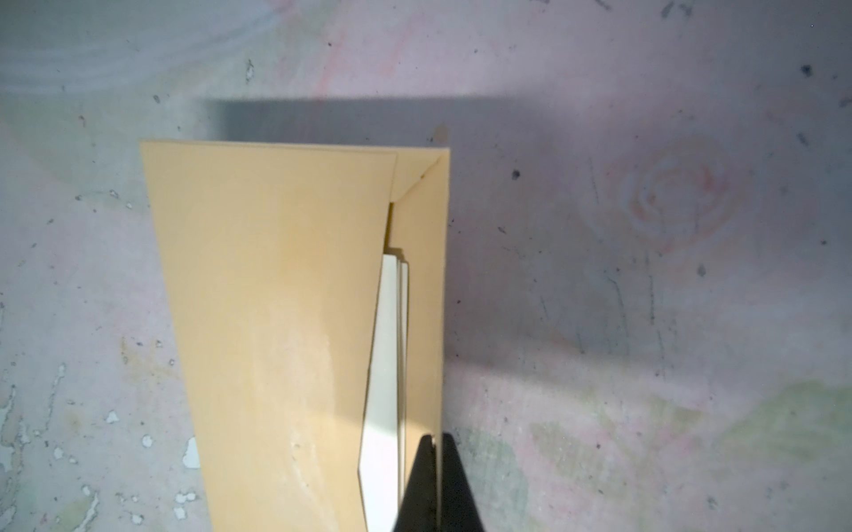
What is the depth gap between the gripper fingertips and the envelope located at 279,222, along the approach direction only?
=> approx. 5.8 centimeters
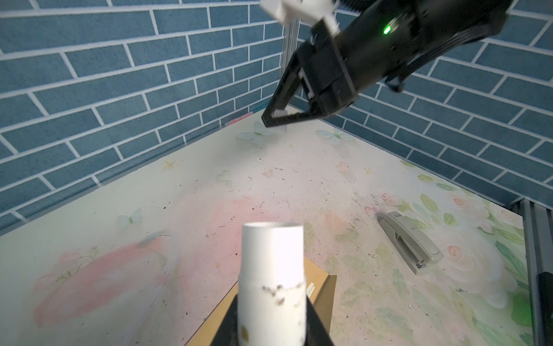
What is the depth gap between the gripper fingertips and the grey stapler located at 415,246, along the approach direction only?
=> approx. 18.6 centimeters
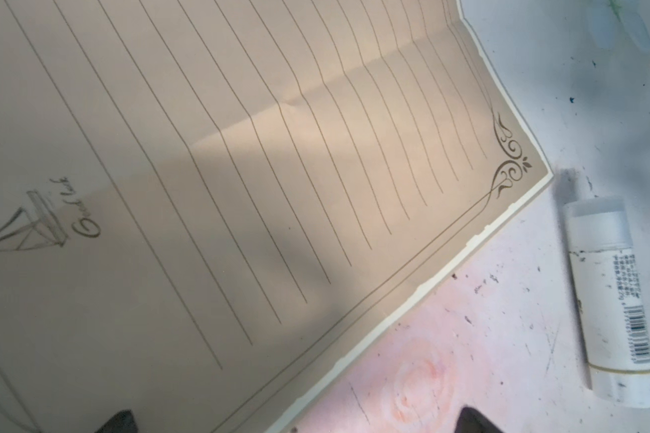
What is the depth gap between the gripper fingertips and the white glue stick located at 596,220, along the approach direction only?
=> approx. 9.3 centimeters
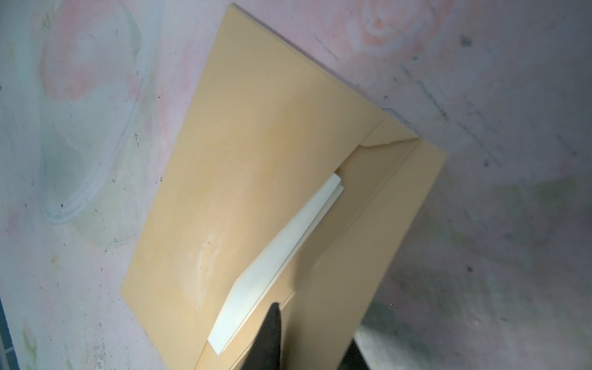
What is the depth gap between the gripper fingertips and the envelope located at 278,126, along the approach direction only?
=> approx. 4.0 centimeters
